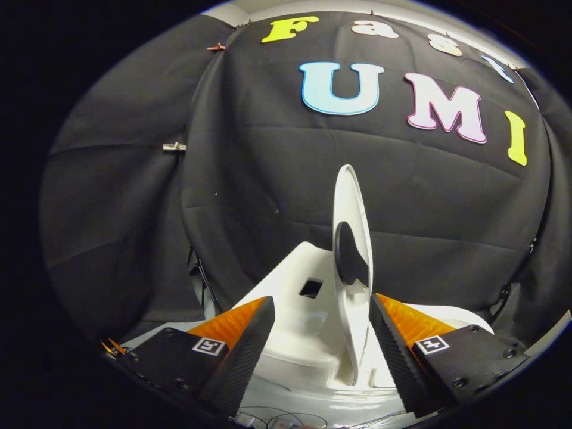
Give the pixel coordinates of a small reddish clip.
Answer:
(216, 47)

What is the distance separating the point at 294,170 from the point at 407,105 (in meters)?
0.528

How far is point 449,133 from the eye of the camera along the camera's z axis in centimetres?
48.3

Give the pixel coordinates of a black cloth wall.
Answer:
(271, 179)

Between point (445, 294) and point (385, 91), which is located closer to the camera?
point (385, 91)

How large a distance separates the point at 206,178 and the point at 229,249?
40.3 centimetres

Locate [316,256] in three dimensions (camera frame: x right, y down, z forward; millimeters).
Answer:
(71, 115, 452)

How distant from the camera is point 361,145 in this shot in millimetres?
615

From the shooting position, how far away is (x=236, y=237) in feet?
2.903

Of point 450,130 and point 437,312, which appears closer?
point 437,312

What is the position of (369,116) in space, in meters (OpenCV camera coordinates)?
(0.280, -0.415, 0.577)

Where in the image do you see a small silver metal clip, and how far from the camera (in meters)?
(174, 146), 0.712 meters

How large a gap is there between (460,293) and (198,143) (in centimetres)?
150.9

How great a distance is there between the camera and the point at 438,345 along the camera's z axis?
47mm

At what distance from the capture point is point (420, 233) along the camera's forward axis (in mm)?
616

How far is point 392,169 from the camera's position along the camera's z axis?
1.978ft

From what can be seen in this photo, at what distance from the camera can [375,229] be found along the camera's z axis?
2.205ft

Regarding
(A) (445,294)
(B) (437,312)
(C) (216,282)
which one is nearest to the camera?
(B) (437,312)

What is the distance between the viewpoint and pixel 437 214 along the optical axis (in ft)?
1.895

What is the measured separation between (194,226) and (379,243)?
32.93 inches
